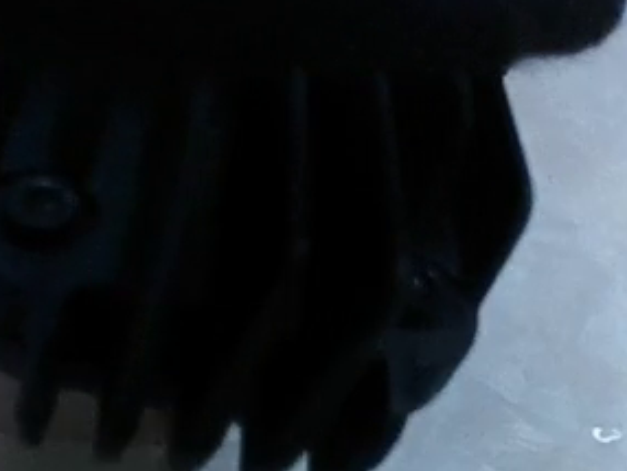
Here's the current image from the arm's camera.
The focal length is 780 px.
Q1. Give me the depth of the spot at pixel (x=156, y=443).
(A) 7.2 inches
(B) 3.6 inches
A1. A

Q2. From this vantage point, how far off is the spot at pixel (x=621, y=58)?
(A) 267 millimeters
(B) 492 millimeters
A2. A

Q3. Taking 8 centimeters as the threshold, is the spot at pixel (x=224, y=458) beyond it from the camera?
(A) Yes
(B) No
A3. A

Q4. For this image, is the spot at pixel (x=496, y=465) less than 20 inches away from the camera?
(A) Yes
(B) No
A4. A

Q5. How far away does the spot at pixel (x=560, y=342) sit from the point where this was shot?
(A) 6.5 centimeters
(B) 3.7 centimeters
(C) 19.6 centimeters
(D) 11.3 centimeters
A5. C

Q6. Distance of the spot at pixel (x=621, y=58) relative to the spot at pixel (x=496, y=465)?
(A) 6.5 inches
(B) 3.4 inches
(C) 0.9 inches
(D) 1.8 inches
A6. A

